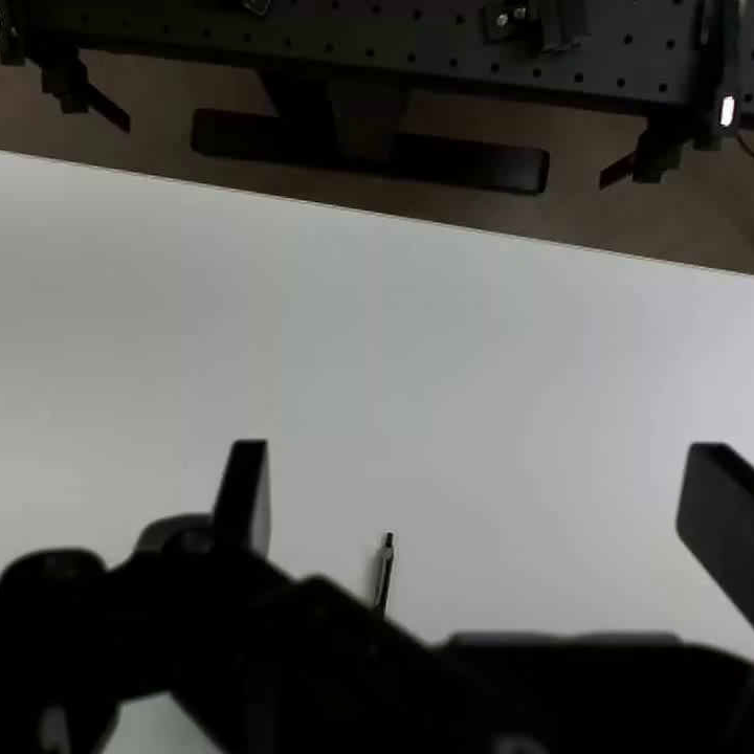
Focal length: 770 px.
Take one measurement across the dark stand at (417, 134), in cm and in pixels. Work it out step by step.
True size ~ 60.4 cm
Edge pixels: (203, 109), (542, 150)
Size in the image = sqrt((542 - 203)**2 + (150 - 109)**2) = 341 px
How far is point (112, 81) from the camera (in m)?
1.451
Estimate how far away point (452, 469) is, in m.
0.627
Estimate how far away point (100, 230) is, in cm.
61.6
